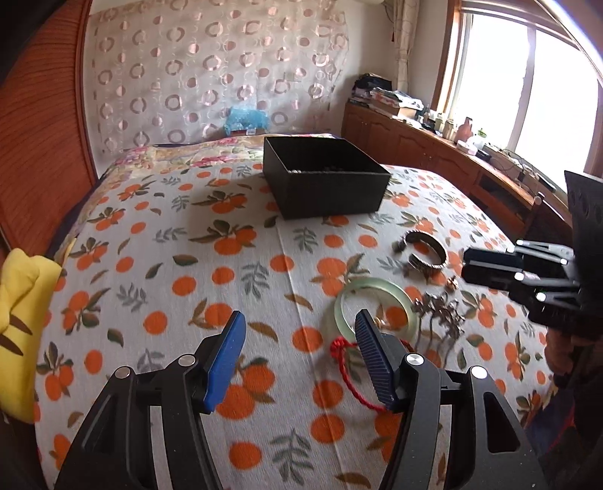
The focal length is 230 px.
| less depth (pixel (x=109, y=204) vs pixel (x=415, y=97)) | pixel (x=109, y=204) |
| less depth (pixel (x=272, y=128) vs pixel (x=430, y=218)) | pixel (x=430, y=218) |
| less depth (pixel (x=325, y=155) vs pixel (x=210, y=116)) | pixel (x=325, y=155) |
| depth to pixel (x=285, y=225) | 24 centimeters |
| pixel (x=430, y=218) ↔ pixel (x=272, y=128) distance | 200 centimeters |
| pixel (x=210, y=116)–pixel (x=325, y=155) distance | 186 centimeters |
